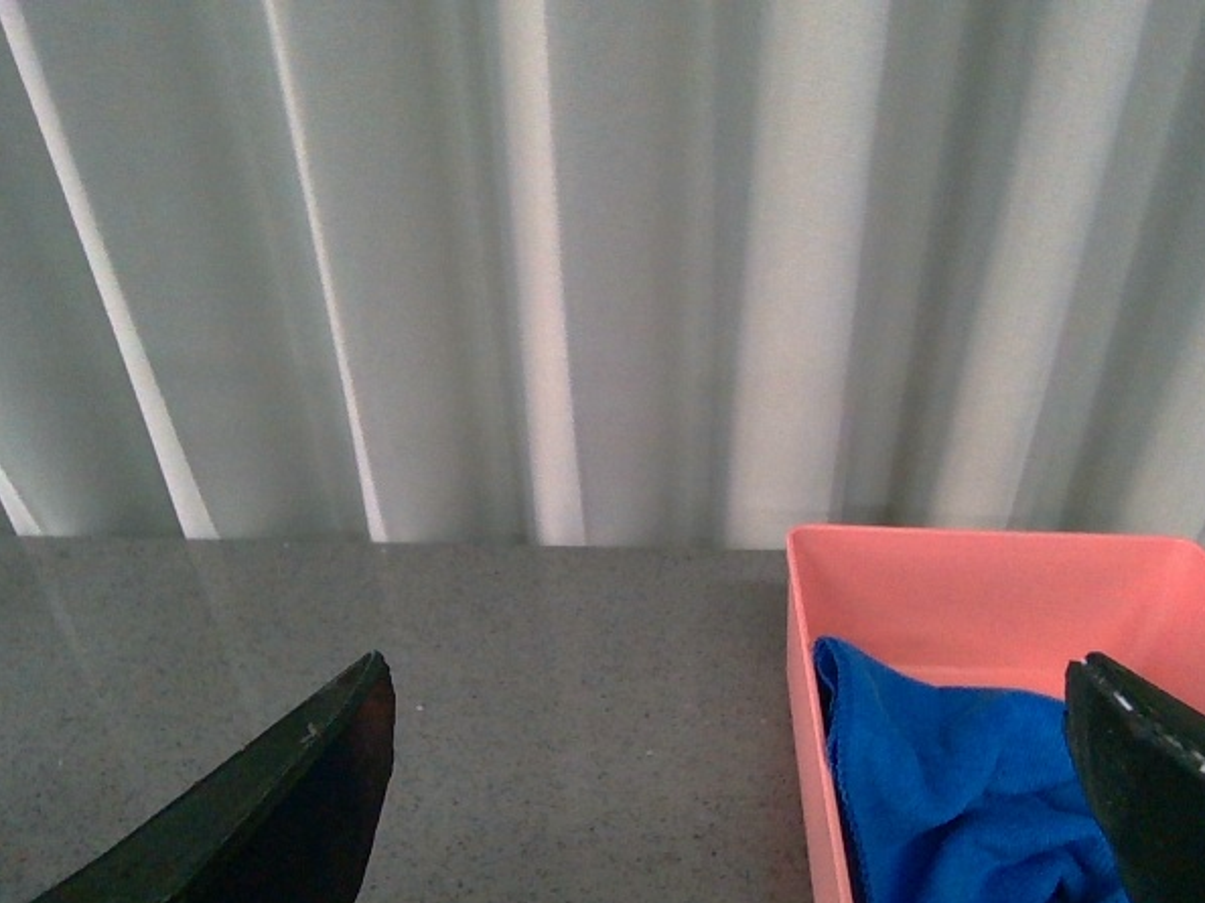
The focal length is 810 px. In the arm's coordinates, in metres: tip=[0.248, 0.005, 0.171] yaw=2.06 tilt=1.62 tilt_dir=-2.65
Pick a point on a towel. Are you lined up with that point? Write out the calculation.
Towel: at (952, 832)
Spot straight below the gripper: below the picture
Error right in the picture ≈ 0.122 m
Error up in the picture ≈ 0.170 m
Picture right, in the arm's axes = (cos(yaw), sin(yaw)) = (cos(2.06), sin(2.06)) = (-0.470, 0.883)
Picture up, in the arm's axes = (-sin(yaw), cos(yaw)) = (-0.883, -0.470)
Move = error right · picture right + error up · picture up = 0.122 · (-0.470, 0.883) + 0.170 · (-0.883, -0.470) = (-0.207, 0.028) m
Target = tip + move = (0.248, 0.005) + (-0.207, 0.028) = (0.041, 0.033) m
Length of the move = √((-0.207)² + 0.028²) = 0.209 m
Lined up (within 0.02 m)? 0.209 ≥ 0.02, so no
